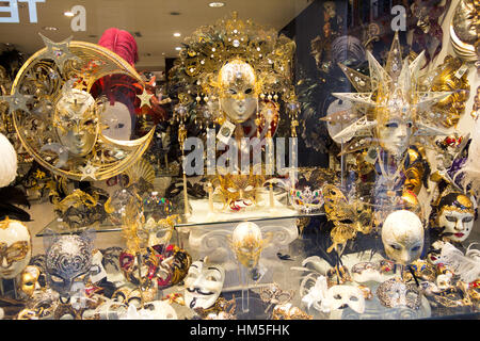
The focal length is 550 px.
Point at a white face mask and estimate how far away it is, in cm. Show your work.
Location: (238, 91)
Opposite edges: (236, 61), (239, 123)
Size in the image = √((239 − 236)² + (123 − 61)²) = 62 px
Actual size ≈ 20.9 cm
Distance from the camera = focal length × actual size ÷ size in the image = 550 × 20.9 ÷ 62 = 185.4 cm
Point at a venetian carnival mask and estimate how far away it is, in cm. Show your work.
Location: (76, 120)
Opposite edges: (69, 81), (81, 156)
Size in the image = √((81 − 69)² + (156 − 81)²) = 76 px
Actual size ≈ 23.8 cm
Distance from the camera = focal length × actual size ÷ size in the image = 550 × 23.8 ÷ 76 = 172.2 cm
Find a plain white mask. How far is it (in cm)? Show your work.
Location: (402, 237)
Opposite edges: (401, 210), (404, 264)
Size in the image = √((404 − 401)² + (264 − 210)²) = 54 px
Actual size ≈ 16.8 cm
Distance from the camera = focal length × actual size ÷ size in the image = 550 × 16.8 ÷ 54 = 171.1 cm
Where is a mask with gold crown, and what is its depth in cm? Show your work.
Location: (234, 84)
Opposite edges: (229, 204), (236, 14)
Size in the image = √((236 − 229)² + (204 − 14)²) = 190 px
Actual size ≈ 65.4 cm
Distance from the camera = focal length × actual size ÷ size in the image = 550 × 65.4 ÷ 190 = 189.3 cm
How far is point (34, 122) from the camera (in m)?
1.739
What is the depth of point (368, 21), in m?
1.852
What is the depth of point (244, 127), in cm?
194.9
